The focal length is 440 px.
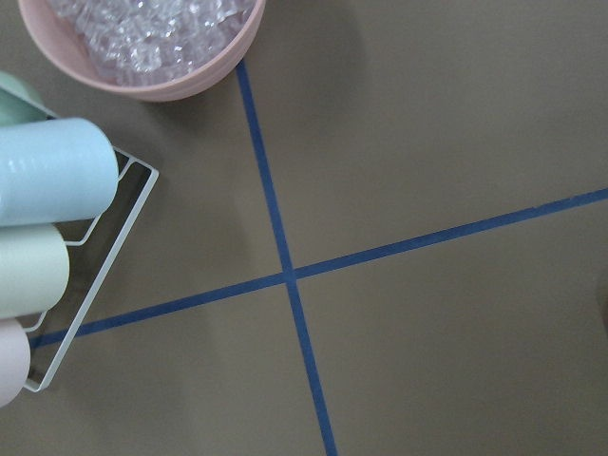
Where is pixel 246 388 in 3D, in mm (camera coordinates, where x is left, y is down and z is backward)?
(53, 143, -401)

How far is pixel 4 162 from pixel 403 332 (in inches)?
12.97

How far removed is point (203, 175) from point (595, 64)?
0.38 metres

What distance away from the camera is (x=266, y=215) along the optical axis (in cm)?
41.2

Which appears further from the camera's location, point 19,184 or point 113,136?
point 113,136

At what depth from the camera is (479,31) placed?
41.6 cm

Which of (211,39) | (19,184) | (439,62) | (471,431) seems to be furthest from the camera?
(439,62)

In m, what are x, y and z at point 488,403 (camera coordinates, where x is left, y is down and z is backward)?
(-0.164, 0.153, -0.392)

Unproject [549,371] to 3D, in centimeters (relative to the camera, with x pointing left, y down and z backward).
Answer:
(-21.8, 12.6, -39.2)

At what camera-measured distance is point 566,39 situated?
1.354 feet

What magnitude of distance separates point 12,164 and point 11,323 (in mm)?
124

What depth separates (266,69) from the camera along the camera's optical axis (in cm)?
42.2

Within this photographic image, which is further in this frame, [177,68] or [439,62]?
[439,62]

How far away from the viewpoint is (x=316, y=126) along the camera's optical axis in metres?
0.42

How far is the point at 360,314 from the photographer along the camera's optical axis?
1.319 feet

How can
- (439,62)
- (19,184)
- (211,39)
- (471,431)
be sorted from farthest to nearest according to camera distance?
(439,62), (471,431), (211,39), (19,184)

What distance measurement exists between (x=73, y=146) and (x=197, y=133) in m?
0.14

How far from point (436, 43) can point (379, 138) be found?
0.11 metres

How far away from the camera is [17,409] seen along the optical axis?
40.7 centimetres

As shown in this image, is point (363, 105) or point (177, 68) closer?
point (177, 68)

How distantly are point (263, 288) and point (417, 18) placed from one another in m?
0.29

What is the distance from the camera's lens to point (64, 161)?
29.3cm

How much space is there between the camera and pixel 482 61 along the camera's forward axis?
415 mm
